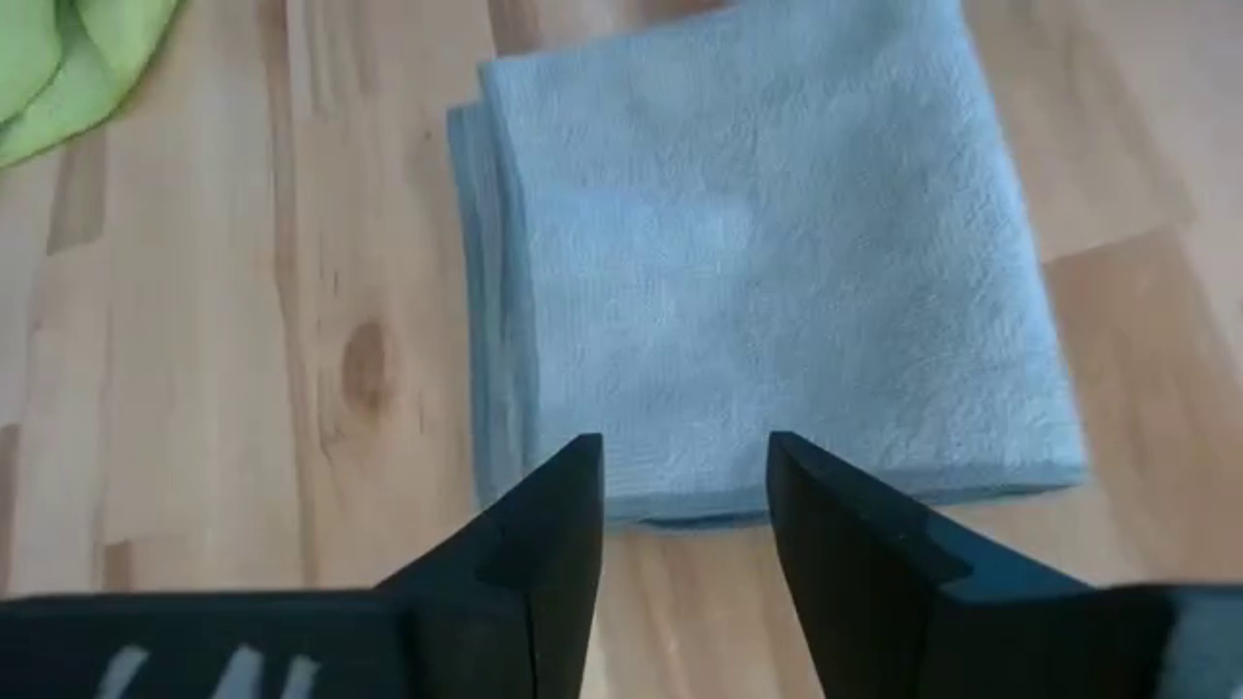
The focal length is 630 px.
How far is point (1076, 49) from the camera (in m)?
0.176
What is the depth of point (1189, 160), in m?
0.162
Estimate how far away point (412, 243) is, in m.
0.217
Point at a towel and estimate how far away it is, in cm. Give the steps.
Position in the image: (760, 263)
Edges: (467, 289), (1031, 233)
Apparent size = √((1031 - 467)² + (289 - 233)²) = 567 px
True size ≈ 16.2 cm
Distance = focal length × true size / apparent size = 630 × 16.2 / 567 = 18.0 cm
